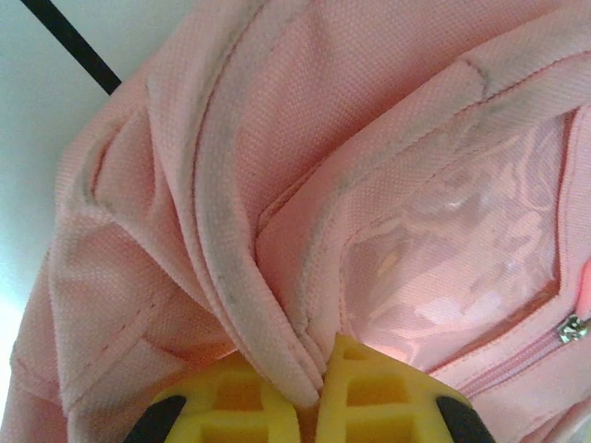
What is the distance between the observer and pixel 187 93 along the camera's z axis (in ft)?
0.204

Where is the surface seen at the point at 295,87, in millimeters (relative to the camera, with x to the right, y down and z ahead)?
(0, -28, 74)

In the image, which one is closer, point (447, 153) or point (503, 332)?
point (447, 153)

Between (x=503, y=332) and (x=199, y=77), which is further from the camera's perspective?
(x=503, y=332)

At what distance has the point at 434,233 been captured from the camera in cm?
11.3

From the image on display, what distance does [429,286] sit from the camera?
12.0cm

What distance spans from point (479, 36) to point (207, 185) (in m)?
0.073

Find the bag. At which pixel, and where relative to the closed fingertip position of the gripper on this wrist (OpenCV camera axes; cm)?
(369, 138), offset (1.5, -5.3, -1.5)

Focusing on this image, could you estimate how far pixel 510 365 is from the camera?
0.153m

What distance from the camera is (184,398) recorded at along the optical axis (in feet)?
0.207

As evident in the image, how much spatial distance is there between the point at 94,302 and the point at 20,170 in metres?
0.032

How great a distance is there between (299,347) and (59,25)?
7.9 centimetres

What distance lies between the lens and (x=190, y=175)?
0.066 meters

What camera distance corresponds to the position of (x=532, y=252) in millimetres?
130

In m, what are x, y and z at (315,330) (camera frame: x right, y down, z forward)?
(0.005, 0.023, 0.080)

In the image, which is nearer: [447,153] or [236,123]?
[236,123]

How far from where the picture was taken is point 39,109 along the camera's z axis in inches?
2.90
